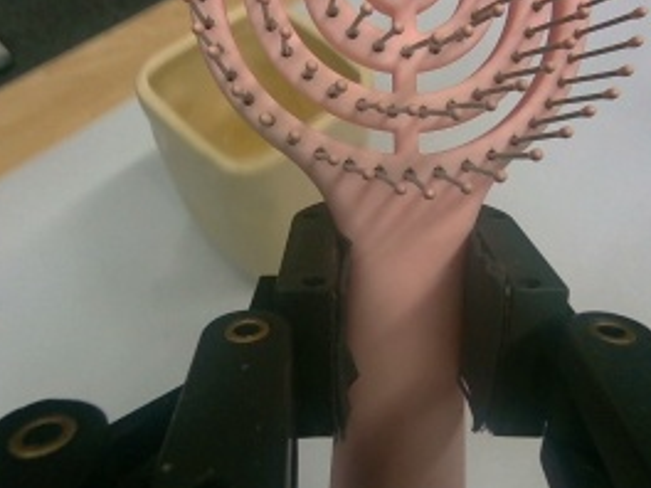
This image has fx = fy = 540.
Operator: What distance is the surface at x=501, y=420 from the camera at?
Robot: It's roughly 3.1 in from the lens.
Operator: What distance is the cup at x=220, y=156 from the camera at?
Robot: It's roughly 8.3 in from the lens.
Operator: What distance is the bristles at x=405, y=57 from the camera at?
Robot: It's roughly 3.3 in from the lens.
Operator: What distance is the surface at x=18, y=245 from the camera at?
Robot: It's roughly 12.6 in from the lens.
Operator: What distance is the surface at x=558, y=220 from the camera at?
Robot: It's roughly 12.7 in from the lens.
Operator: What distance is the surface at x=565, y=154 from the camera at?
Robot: It's roughly 13.6 in from the lens.
